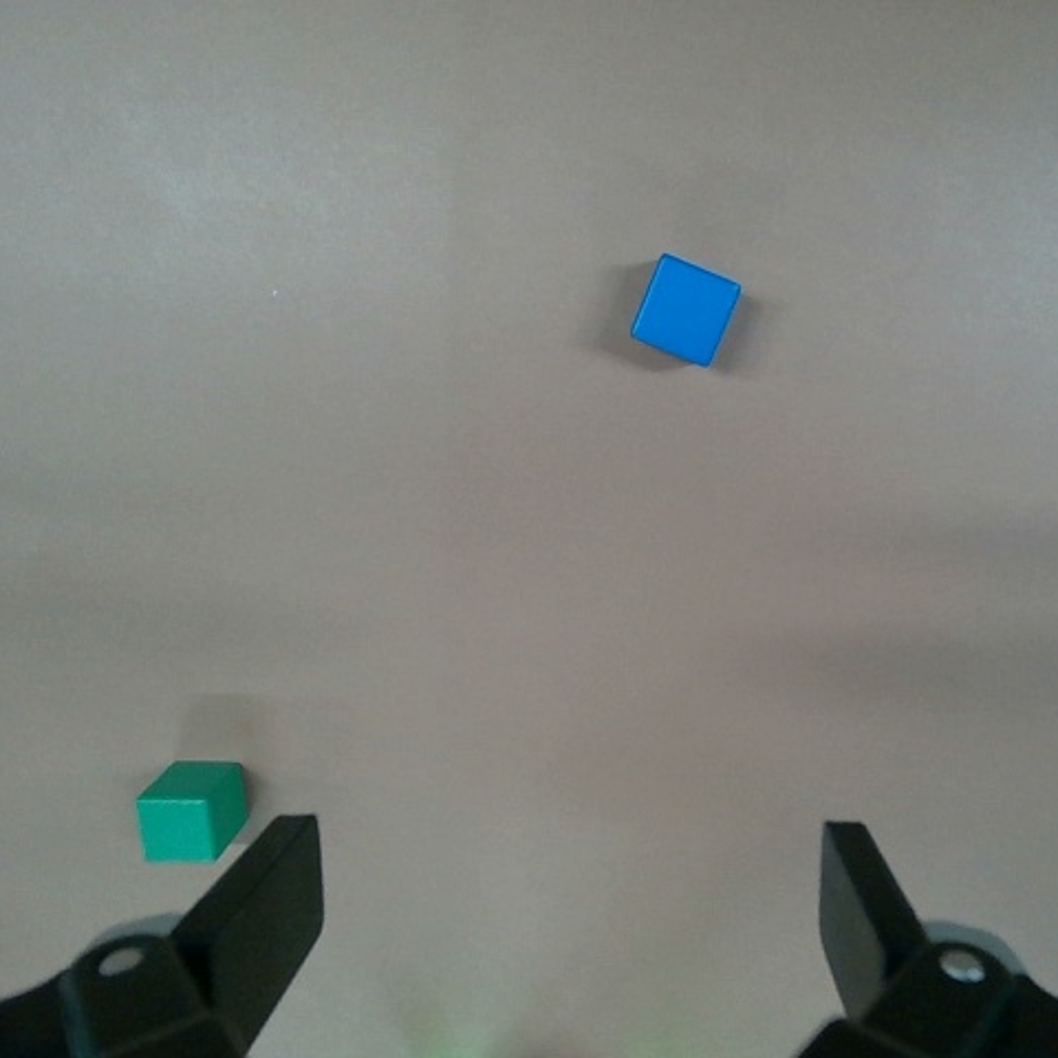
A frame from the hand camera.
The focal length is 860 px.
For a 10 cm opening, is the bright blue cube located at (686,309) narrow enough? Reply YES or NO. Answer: YES
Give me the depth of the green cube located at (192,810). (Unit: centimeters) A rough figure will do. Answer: 56 cm
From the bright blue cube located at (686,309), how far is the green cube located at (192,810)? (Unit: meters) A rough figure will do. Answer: 0.46 m
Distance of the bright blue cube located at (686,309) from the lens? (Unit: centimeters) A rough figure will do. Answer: 49 cm
